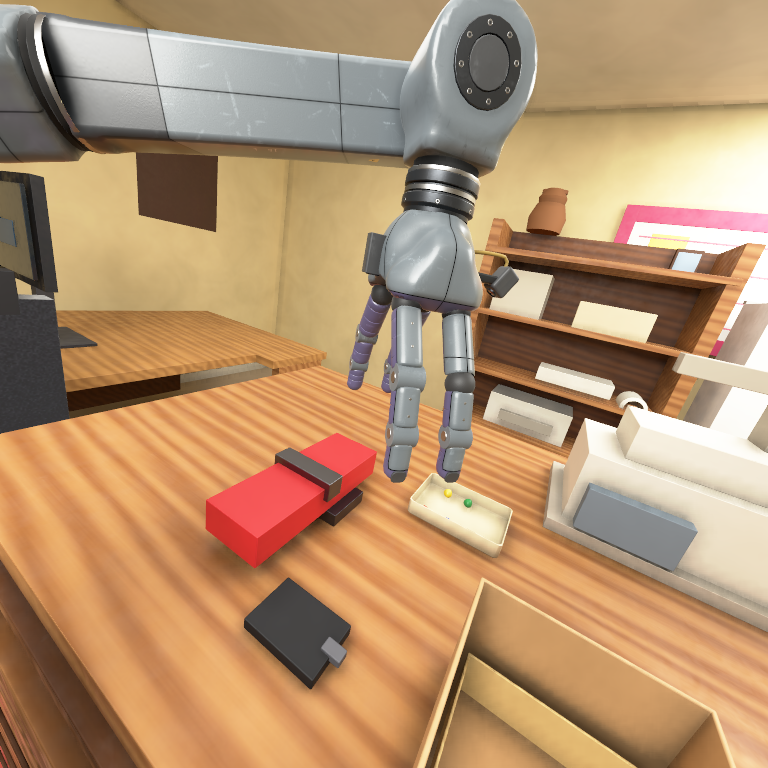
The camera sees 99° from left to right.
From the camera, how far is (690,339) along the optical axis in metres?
1.860

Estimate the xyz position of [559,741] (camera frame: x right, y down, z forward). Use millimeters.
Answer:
(189, 385, 351)

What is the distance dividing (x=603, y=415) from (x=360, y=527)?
2.353 metres

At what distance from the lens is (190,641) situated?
1.345ft

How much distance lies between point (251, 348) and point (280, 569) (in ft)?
5.921

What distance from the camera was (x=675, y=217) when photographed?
6.862ft

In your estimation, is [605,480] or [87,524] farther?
[605,480]

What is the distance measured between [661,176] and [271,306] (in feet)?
11.954

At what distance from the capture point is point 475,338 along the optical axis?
244.7 centimetres

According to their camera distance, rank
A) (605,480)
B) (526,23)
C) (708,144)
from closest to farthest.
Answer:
(526,23)
(605,480)
(708,144)

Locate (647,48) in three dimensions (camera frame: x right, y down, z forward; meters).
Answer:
(1.326, -1.688, 1.639)

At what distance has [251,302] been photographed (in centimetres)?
364.4

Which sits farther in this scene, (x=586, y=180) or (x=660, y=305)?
(x=586, y=180)

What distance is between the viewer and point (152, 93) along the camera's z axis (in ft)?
0.777

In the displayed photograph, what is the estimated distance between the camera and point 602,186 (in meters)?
2.262

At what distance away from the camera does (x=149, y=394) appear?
2.609 meters

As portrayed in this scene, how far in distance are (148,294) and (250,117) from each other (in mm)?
3169

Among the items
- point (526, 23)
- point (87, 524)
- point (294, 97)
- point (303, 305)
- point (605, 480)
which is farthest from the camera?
point (303, 305)

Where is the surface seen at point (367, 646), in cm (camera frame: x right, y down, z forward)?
(-2.2, 35.7, 44.3)

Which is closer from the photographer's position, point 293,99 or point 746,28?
point 293,99

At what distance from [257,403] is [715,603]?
1.198 meters

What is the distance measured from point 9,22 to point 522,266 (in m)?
2.631

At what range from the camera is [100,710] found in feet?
1.213
